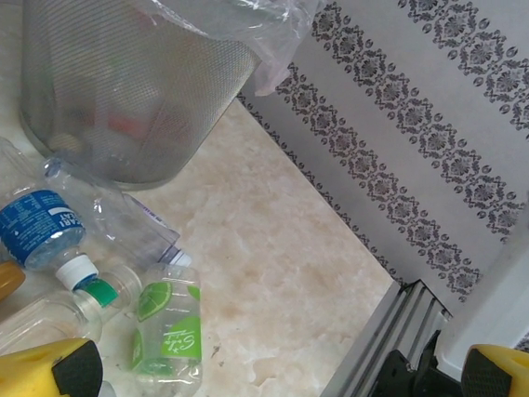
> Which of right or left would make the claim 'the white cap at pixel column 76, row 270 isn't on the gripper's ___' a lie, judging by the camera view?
left
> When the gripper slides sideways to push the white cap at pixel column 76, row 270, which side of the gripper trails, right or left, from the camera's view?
right
